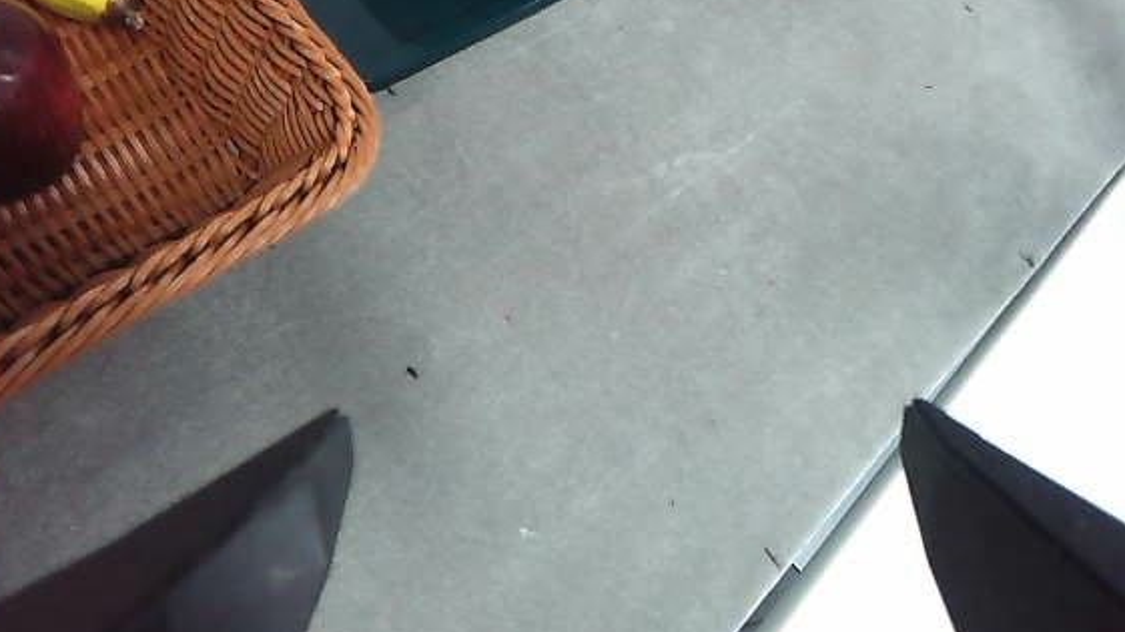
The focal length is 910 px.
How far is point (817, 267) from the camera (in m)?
0.428
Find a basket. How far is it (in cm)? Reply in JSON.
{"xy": [197, 131], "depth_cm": 34.4}
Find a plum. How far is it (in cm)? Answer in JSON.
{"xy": [19, 103], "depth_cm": 27.3}
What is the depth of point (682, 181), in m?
0.423
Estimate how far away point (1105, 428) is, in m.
0.446
